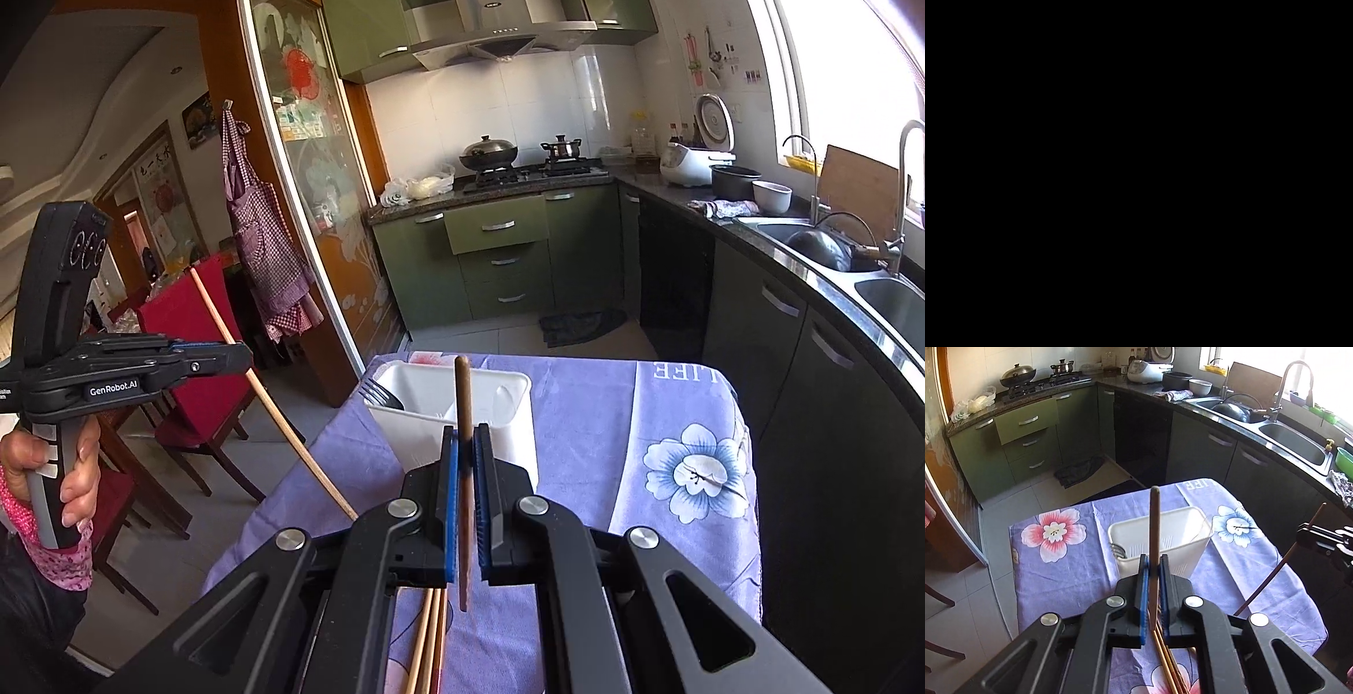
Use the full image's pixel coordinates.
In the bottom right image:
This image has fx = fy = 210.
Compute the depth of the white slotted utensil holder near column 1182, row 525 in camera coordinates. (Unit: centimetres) 33.1 cm.
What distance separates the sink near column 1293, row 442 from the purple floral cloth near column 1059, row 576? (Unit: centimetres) 123.3 cm.
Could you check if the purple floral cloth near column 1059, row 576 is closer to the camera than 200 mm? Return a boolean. False
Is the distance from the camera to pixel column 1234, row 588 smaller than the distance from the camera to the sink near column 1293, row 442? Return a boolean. True
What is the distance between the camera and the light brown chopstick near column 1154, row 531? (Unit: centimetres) 11.8 cm.
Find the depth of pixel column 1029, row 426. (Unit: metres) 1.262 m.
